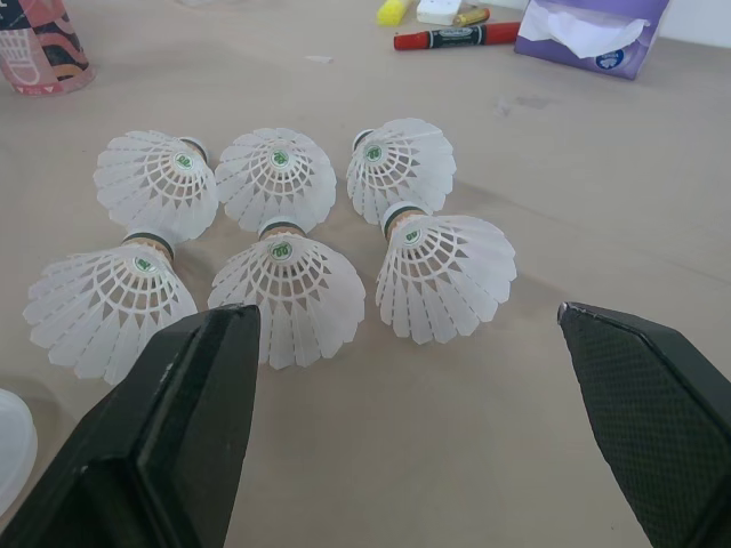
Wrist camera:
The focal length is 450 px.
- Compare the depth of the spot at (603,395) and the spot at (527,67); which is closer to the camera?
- The spot at (603,395)
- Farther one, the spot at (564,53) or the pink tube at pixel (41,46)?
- The spot at (564,53)
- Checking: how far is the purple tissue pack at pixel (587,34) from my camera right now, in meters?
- 0.377 metres
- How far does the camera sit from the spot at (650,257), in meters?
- 0.233 metres
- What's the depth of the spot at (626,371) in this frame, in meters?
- 0.077 metres
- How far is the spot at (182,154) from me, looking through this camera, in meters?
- 0.238 metres
